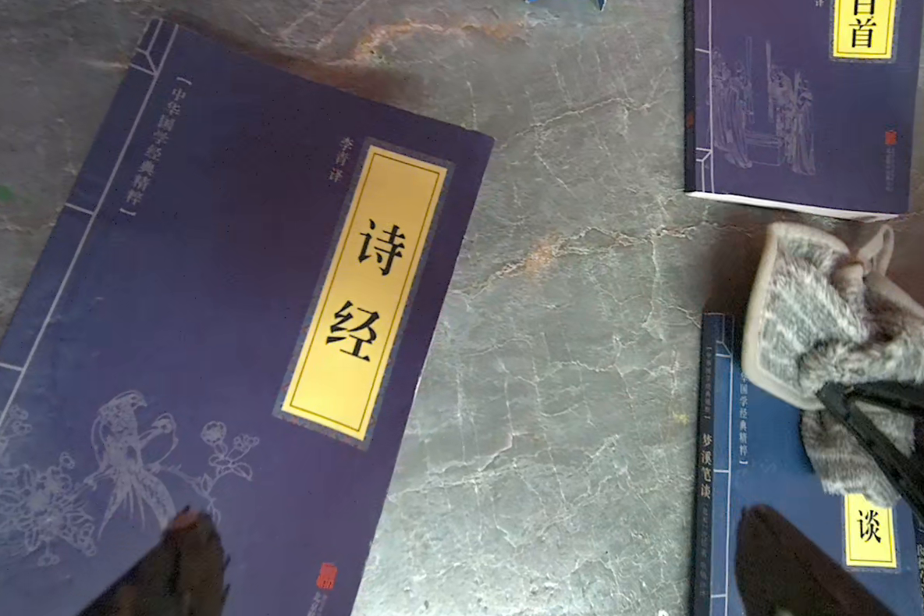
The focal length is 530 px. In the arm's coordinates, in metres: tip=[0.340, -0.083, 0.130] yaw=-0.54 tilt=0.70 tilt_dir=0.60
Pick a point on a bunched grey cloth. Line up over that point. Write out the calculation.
Bunched grey cloth: at (840, 325)
Where the gripper would land: (396, 441)
Gap right in the picture ≈ 0.202 m
Gap up in the picture ≈ 0.035 m
Picture right, in the arm's axes = (cos(yaw), sin(yaw)) = (cos(-0.54), sin(-0.54)) = (0.858, -0.514)
Picture up, in the arm's axes = (-sin(yaw), cos(yaw)) = (0.514, 0.858)
Move = gap right · picture right + gap up · picture up = 0.202 · (0.858, -0.514) + 0.035 · (0.514, 0.858) = (0.191, -0.074) m
Goal = tip + move = (0.340, -0.083) + (0.191, -0.074) = (0.531, -0.157) m
Distance to move = √(0.191² + (-0.074)²) = 0.205 m
Already lined up (within 0.02 m)? 0.205 ≥ 0.02, so no
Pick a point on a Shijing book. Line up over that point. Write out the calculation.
Shijing book: at (192, 342)
Where the gripper would land: (396, 441)
Gap right in the picture ≈ -0.065 m
Gap up in the picture ≈ 0.030 m
Picture right, in the arm's axes = (cos(yaw), sin(yaw)) = (cos(-0.54), sin(-0.54)) = (0.858, -0.514)
Picture up, in the arm's axes = (-sin(yaw), cos(yaw)) = (0.514, 0.858)
Move = gap right · picture right + gap up · picture up = -0.065 · (0.858, -0.514) + 0.030 · (0.514, 0.858) = (-0.040, 0.059) m
Goal = tip + move = (0.340, -0.083) + (-0.040, 0.059) = (0.300, -0.024) m
Distance to move = √((-0.040)² + 0.059²) = 0.071 m
Already lined up (within 0.02 m)? 0.071 ≥ 0.02, so no
